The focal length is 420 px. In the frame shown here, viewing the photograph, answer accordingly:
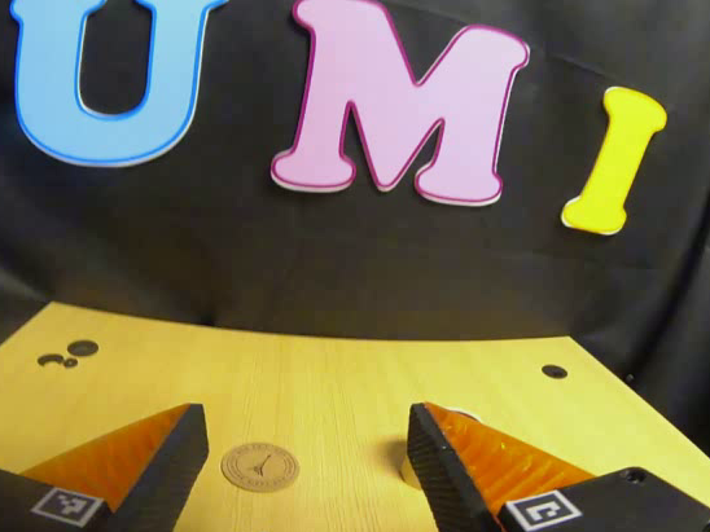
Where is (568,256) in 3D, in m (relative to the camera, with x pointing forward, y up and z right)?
(0.709, 0.011, 0.401)

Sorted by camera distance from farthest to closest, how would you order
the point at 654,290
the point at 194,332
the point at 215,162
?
the point at 654,290
the point at 194,332
the point at 215,162

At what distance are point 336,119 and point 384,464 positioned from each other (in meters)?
0.522

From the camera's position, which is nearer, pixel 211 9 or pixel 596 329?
pixel 211 9

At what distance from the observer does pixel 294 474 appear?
437 mm

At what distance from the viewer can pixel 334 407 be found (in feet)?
1.890

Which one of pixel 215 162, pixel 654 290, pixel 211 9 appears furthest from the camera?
pixel 654 290

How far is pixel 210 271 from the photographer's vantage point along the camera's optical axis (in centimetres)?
63.2

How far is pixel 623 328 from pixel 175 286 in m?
0.974

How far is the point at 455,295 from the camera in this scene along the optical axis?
712 mm

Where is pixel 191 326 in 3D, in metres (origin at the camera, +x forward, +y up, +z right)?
(0.693, -0.128, -0.289)

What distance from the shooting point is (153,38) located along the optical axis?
420mm

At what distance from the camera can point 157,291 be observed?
2.097ft

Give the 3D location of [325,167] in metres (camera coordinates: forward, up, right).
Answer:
(0.564, 0.156, -0.040)

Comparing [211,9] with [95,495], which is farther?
[211,9]

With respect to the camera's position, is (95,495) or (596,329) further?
(596,329)

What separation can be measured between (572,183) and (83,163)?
2.559 feet

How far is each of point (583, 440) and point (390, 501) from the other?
35.2cm

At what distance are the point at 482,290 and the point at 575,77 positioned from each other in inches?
17.69

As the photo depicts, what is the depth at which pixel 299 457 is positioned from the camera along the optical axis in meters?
0.466

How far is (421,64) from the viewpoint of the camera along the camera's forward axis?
1.662 feet

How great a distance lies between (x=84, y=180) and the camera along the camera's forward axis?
0.512 metres
